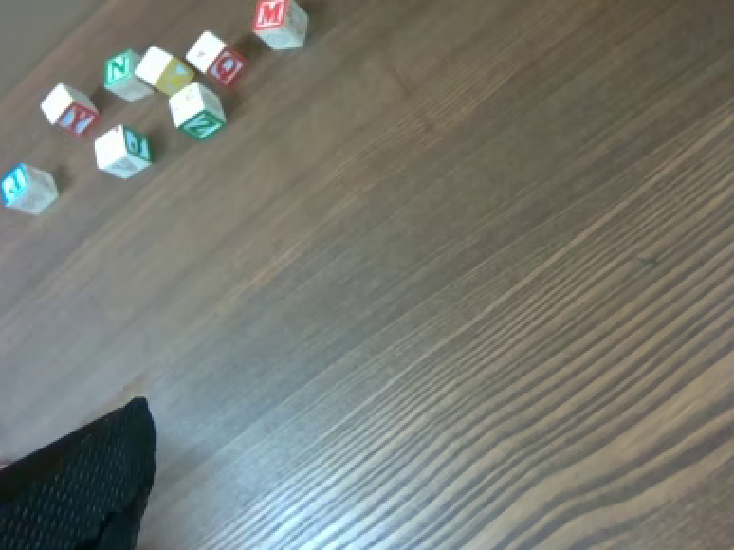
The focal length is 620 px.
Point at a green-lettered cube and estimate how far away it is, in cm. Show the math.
Position in the image: (122, 146)
Endpoints: (97, 164), (146, 140)
Apparent size = sqrt((146 - 97)^2 + (164 - 140)^2) = 55 px
Physical size ≈ 4.4 cm
Depth = focal length * physical size / apparent size = 620 * 4.4 / 55 = 49.6 cm
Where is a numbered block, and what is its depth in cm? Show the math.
Position in the image: (281, 19)
Endpoints: (253, 22), (306, 22)
Apparent size = 306 - 253 = 53 px
Physical size ≈ 4.2 cm
Depth = focal length * physical size / apparent size = 620 * 4.2 / 53 = 49.1 cm
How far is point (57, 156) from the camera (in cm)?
57.9
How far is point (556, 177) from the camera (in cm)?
40.6
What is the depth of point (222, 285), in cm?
47.1
